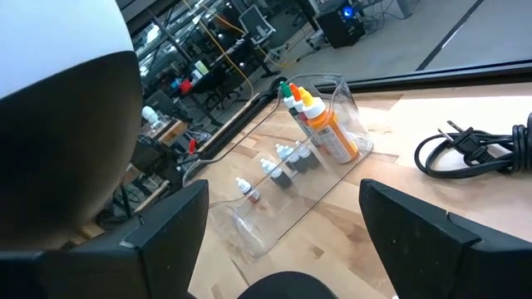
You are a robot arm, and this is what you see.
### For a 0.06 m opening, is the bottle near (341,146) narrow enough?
yes

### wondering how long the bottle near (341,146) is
0.113 m

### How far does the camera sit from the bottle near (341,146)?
0.357 m

